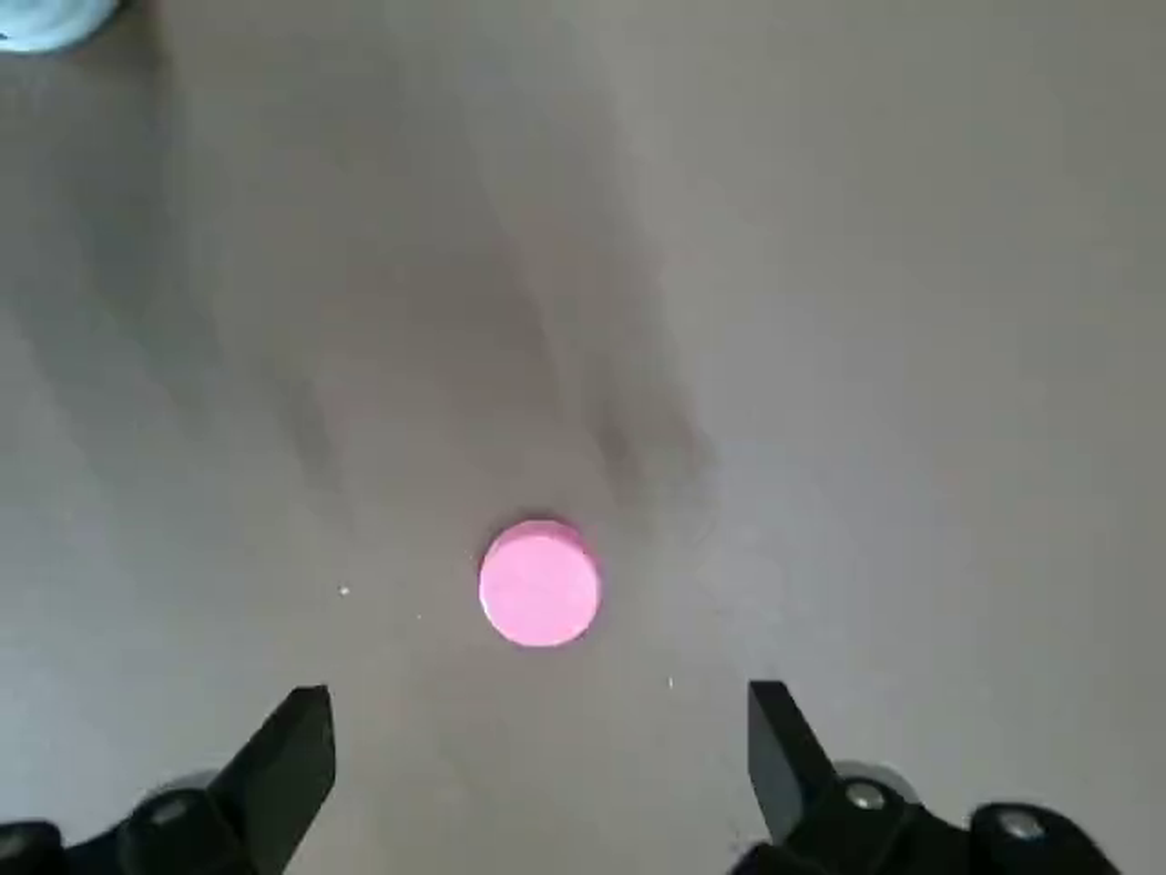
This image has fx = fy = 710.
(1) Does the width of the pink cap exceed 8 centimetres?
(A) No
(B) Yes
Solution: A
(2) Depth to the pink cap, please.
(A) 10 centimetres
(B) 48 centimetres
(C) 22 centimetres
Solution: C
